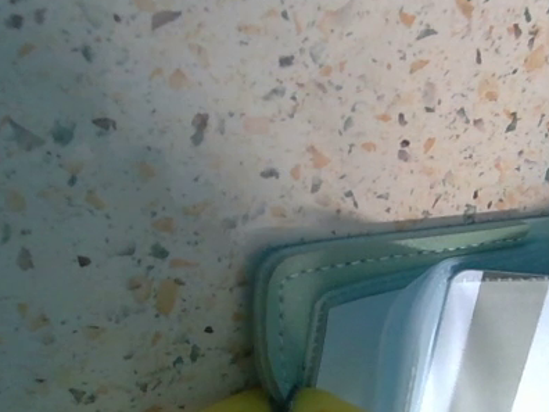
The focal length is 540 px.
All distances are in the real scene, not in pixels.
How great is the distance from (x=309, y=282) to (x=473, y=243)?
3.5cm

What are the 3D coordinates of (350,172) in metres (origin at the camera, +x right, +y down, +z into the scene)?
(0.012, -0.005, 0.085)

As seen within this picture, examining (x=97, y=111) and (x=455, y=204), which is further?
(x=455, y=204)

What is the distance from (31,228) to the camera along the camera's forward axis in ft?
0.217

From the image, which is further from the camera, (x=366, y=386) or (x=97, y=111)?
(x=366, y=386)

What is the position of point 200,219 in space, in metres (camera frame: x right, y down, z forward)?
(-0.010, 0.002, 0.076)

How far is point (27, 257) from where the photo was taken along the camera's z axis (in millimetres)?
67

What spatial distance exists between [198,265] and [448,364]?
0.055m

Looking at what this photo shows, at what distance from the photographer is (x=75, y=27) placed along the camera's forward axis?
6.2 cm

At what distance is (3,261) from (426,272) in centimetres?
6.9

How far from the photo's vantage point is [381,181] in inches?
3.49

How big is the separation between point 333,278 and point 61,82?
5.1cm

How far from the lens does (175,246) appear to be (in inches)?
2.98

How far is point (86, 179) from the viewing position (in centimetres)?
6.8

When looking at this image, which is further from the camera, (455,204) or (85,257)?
(455,204)

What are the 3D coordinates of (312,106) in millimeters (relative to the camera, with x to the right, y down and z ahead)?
(6, -14, 79)

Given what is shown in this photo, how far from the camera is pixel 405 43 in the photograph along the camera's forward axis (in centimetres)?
8.2

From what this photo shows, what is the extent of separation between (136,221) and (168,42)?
2.3 cm

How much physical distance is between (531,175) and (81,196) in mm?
83

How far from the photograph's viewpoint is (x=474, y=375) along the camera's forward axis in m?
0.105

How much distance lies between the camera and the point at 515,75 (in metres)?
0.095
